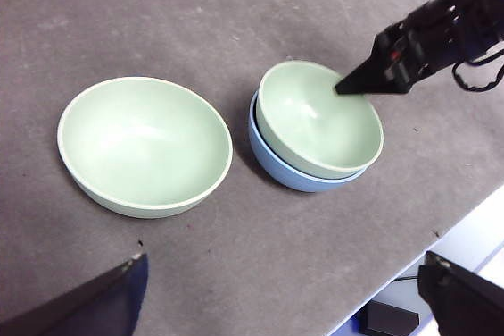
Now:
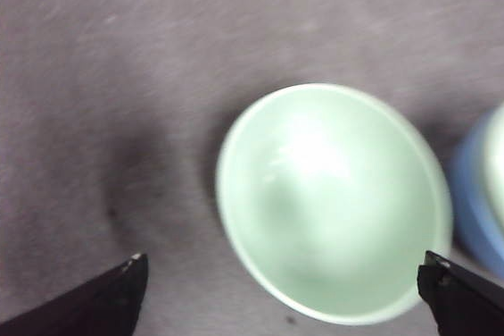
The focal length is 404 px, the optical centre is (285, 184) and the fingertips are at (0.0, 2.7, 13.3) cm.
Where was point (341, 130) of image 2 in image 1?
[154, 109]
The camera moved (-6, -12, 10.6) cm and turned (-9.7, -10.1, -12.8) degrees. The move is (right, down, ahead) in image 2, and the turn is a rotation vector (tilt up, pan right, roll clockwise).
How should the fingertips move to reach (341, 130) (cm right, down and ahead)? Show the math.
In image 1: (154, 109)
Lens distortion: small
Without the rotation = (154, 109) rotated by (9.7, 10.1, 12.8) degrees = (252, 20)
Parallax in y = 20 - 130 = -110 px
Pixels from centre = 20 - 184 = -164 px
Depth = (focal length * move down - pixels from centre * move ahead) / parallax = (404 * (-12) - (-164) * 10.6) / (-110) = (-4848 - (-1738.4)) / (-110) = -3109.6 / (-110) = 28.3 cm
Right of the camera = (x - centre x) * depth / focal length = (341 - 285) * 28.3 / 404 = 3.9 cm
Down from the camera = (y - centre y) * depth / focal length = (130 - 184) * 28.3 / 404 = -3.8 cm
From the fingertips = (right, down, depth) - fingertips = (3.9, -3.8, 28.3) - (0.0, 2.7, 13.3) = (3.9, -6.5, 15.0) cm
If I closed now, would that point be between the fingertips? no
